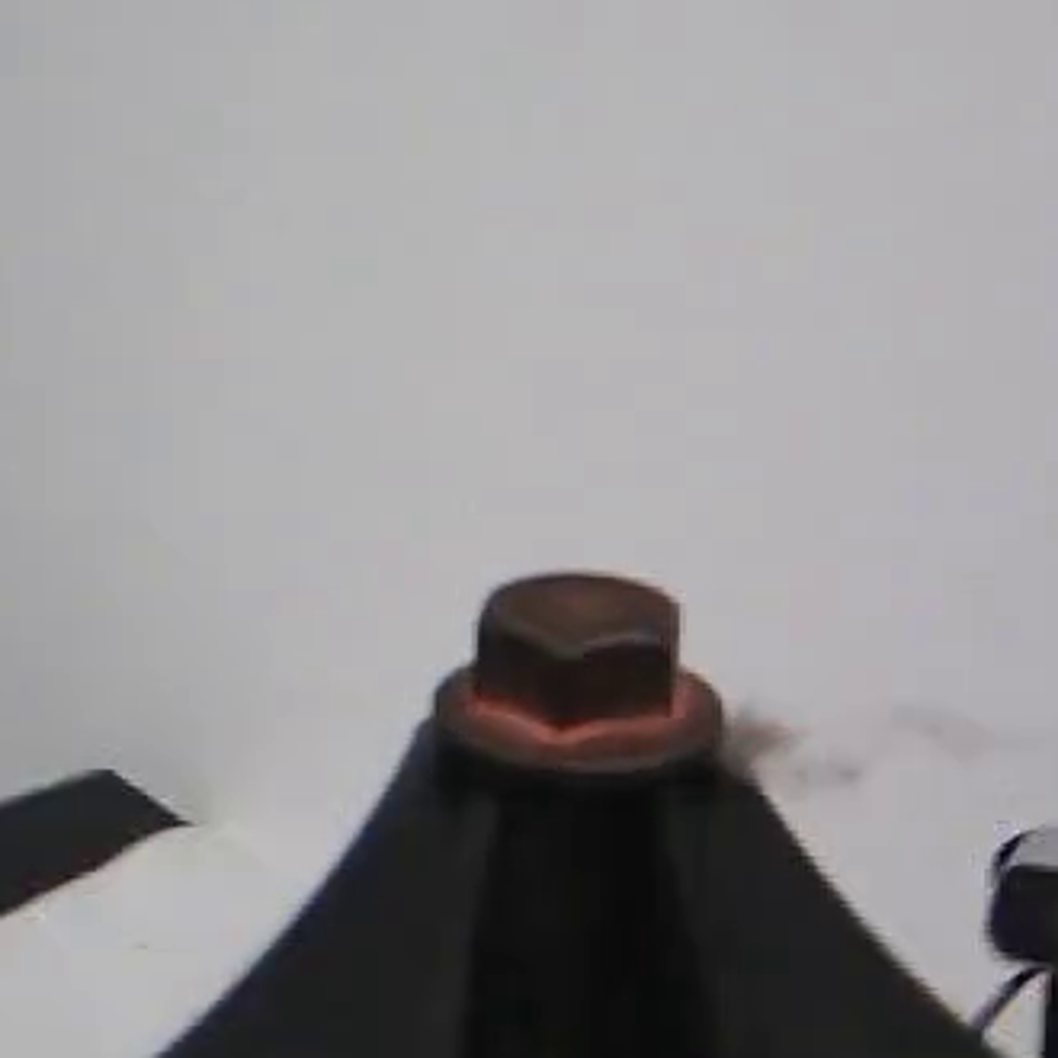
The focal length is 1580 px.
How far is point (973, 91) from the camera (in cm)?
56.9
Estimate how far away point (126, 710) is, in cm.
74.5
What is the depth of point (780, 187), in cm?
60.0
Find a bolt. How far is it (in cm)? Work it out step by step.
Location: (572, 646)
Edges: (476, 652), (674, 652)
Size in pixels = 674 − 476 = 198 px
Real size ≈ 1.3 cm
Depth = focal length × real size / size in pixels = 1580 × 1.3 / 198 = 10.4 cm
